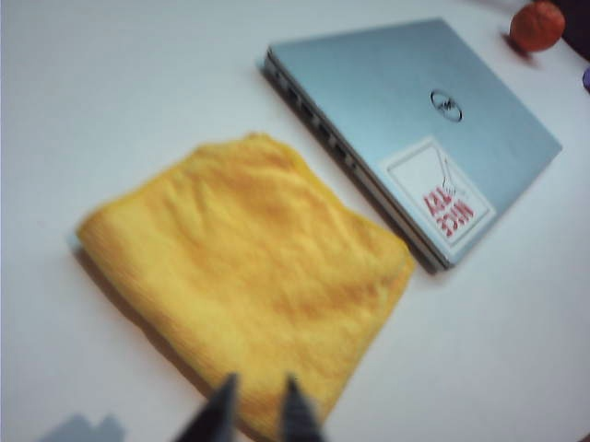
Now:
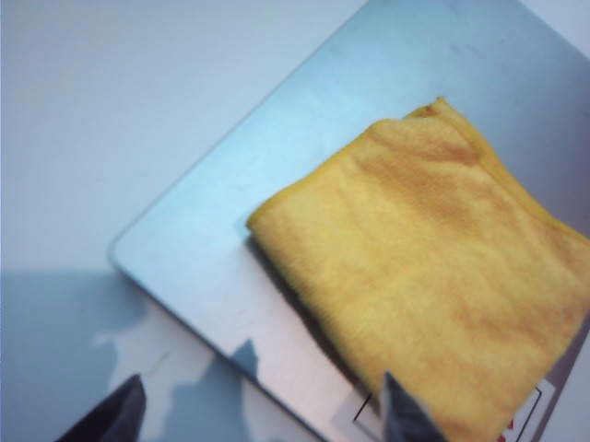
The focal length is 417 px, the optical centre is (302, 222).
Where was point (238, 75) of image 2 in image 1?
[332, 21]
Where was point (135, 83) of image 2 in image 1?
out of view
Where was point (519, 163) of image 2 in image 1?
[480, 116]
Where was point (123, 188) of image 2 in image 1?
[267, 35]
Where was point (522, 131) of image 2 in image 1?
[482, 104]
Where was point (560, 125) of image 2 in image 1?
[501, 112]
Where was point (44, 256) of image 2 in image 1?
[224, 42]
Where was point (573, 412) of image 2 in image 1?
[505, 250]
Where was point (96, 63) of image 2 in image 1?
out of view
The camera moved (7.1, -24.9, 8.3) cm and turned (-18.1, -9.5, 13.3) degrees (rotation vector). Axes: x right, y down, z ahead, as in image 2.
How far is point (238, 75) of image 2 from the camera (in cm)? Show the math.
In image 1: (332, 21)
Lens distortion: small
Corrected for the turn = (332, 21) rotated by (18.1, 9.5, -13.3) degrees = (341, -195)
Shift in y = -195 - 75 = -270 px
Pixels from centre = -195 - 222 = -417 px
Depth = (focal length * move down - pixels from centre * move ahead) / shift = (417 * (-24.9) - (-417) * 8.3) / (-270) = (-10383.3 - (-3461.1)) / (-270) = -6922.2 / (-270) = 25.6 cm
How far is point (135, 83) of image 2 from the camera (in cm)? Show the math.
In image 1: out of view, so can't triangulate
Estimated depth ~ 24.2 cm
